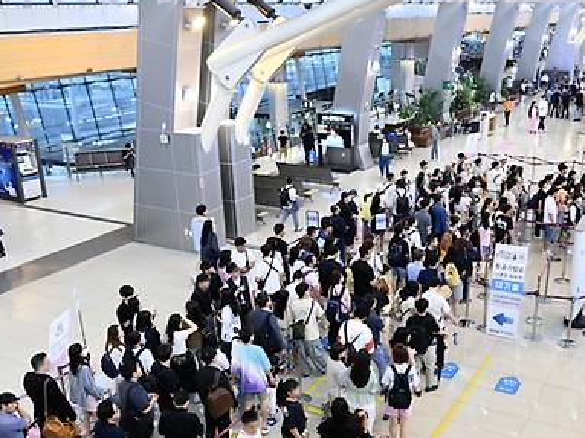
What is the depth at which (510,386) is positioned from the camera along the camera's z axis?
8805 mm

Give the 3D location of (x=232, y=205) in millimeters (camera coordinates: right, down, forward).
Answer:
(-1321, -297, 16015)

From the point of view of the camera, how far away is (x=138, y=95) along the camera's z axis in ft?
50.3

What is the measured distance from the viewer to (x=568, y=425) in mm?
7890

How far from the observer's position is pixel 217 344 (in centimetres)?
870

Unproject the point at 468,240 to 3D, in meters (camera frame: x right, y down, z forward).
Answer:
(2.93, 0.35, 11.36)

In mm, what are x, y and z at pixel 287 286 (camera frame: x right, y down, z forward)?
(-56, 949, 9789)

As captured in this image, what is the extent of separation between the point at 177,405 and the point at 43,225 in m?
12.4

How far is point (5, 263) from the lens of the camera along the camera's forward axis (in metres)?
15.0

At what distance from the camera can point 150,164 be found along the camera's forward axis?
15.5 metres

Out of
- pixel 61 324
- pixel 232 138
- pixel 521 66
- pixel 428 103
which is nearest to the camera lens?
pixel 61 324

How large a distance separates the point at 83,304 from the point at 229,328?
185 inches

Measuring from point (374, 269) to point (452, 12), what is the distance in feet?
68.0

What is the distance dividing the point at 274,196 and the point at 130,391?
38.8ft

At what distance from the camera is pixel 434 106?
25.6m

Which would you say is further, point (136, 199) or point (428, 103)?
point (428, 103)

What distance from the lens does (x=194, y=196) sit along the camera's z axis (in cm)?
1492

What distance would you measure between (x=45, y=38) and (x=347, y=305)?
15.5 meters

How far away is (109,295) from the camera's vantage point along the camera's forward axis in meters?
12.9

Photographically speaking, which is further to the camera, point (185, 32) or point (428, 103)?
point (428, 103)

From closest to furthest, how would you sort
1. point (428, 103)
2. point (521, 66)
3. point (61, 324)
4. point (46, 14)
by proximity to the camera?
1. point (61, 324)
2. point (46, 14)
3. point (428, 103)
4. point (521, 66)

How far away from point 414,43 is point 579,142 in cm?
1945

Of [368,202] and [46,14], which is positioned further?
[46,14]
